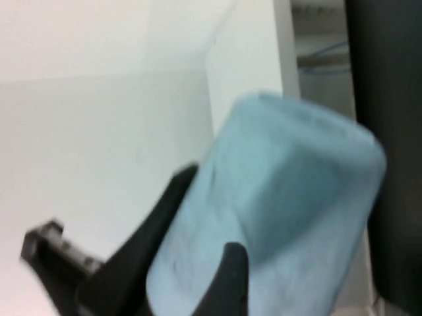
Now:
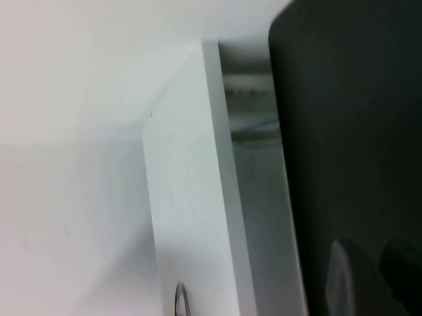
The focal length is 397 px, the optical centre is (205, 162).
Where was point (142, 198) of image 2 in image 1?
[208, 130]
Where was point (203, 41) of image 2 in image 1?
out of view
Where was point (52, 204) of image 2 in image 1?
[126, 134]
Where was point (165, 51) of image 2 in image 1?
out of view
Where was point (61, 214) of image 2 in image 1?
[135, 144]
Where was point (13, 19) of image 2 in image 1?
out of view
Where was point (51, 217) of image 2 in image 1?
[125, 146]
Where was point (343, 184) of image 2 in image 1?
[409, 105]
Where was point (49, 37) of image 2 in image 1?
out of view
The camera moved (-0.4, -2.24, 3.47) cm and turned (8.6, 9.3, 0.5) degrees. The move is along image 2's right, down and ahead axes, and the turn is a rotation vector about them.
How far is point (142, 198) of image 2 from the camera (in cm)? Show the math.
Same point in image 1: (208, 130)
Lens distortion: small
With the camera's turn undone = (208, 130) rotated by (-8.6, -9.3, -0.5) degrees = (143, 190)
Parallax in y = 190 - 198 = -8 px, too small to triangulate
Estimated depth ~ 118.3 cm
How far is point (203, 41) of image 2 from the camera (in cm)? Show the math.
Same point in image 1: out of view, so can't triangulate
Estimated depth ~ 69.5 cm
